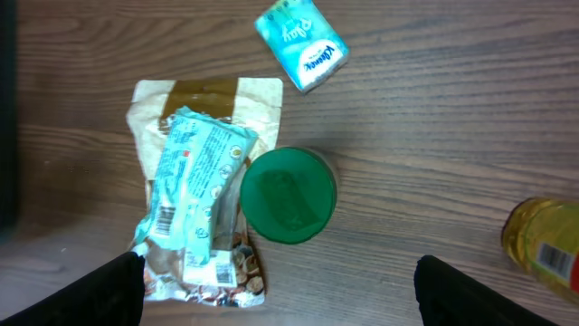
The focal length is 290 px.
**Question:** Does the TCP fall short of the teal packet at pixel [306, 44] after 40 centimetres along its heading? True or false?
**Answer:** False.

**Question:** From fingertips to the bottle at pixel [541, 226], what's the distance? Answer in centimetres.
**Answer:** Approximately 21.4 centimetres.

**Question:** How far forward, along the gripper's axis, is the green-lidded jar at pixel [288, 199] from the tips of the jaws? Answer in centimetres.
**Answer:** About 9.8 centimetres, forward only.

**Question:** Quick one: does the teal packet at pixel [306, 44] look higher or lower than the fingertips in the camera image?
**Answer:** The teal packet at pixel [306, 44] is higher in the camera image.

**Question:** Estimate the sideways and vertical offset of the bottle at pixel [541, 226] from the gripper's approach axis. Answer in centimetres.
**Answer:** Move the gripper 18.1 centimetres right and 5.7 centimetres down.

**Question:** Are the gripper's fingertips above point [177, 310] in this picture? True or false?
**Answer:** True.

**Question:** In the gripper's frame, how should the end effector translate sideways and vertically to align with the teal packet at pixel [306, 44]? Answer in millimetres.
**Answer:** Shift 15 millimetres right and 58 millimetres up.

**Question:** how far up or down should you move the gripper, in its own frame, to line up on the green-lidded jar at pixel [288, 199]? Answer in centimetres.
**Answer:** Move 3.4 centimetres down.

